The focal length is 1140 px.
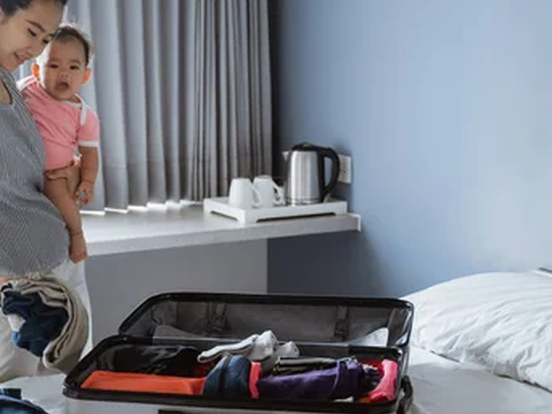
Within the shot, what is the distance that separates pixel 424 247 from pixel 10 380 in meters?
1.48

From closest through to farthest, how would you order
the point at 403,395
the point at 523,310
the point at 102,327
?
the point at 403,395 → the point at 523,310 → the point at 102,327

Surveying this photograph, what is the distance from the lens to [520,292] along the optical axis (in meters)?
2.73

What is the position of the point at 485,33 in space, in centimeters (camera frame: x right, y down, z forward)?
(58, -48, 317)

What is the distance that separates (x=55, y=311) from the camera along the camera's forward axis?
225 cm

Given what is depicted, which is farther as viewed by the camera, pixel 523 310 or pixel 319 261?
pixel 319 261

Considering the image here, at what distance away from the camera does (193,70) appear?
3.91 meters

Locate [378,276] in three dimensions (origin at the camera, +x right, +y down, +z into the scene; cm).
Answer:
(33, 22, 370)

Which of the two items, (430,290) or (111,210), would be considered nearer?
(430,290)

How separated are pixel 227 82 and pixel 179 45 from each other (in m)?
0.21

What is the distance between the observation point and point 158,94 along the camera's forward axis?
384 cm

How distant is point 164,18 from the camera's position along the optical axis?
152 inches

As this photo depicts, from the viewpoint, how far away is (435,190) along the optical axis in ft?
11.2

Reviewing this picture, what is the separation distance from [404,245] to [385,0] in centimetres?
76

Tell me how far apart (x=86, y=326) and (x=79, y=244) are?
345 mm

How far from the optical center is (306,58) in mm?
3932

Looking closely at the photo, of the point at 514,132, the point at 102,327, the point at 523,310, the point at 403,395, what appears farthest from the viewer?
the point at 102,327

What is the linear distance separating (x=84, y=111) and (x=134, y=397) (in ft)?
3.49

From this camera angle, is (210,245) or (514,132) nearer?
(514,132)

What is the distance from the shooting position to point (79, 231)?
2638 mm

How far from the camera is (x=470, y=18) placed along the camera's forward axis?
3214 mm

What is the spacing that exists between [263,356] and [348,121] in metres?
1.70

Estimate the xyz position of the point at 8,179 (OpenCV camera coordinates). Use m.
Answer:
(-0.57, -0.06, 2.40)
